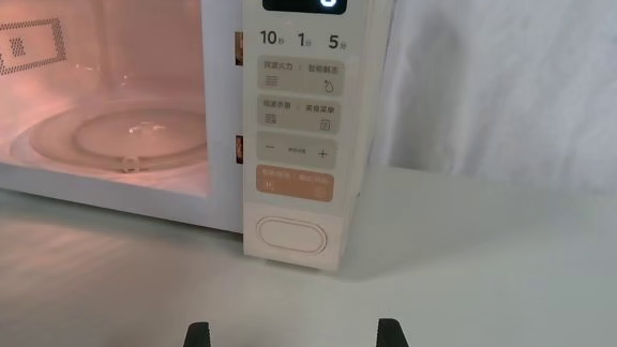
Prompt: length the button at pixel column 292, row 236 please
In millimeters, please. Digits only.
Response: 57

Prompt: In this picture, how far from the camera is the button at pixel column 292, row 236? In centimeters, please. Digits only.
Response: 34.0

